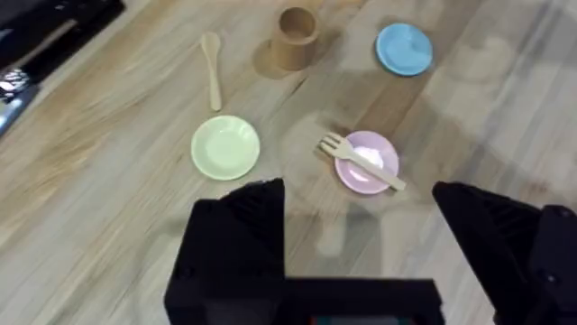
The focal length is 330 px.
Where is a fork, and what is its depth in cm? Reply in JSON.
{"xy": [335, 144], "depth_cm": 39.4}
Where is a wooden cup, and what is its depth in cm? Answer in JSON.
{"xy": [295, 36], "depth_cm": 42.1}
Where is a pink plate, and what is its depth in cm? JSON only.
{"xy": [373, 147], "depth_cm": 40.9}
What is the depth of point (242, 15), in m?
0.447
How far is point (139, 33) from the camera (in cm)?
42.4
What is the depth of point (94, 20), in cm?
41.0
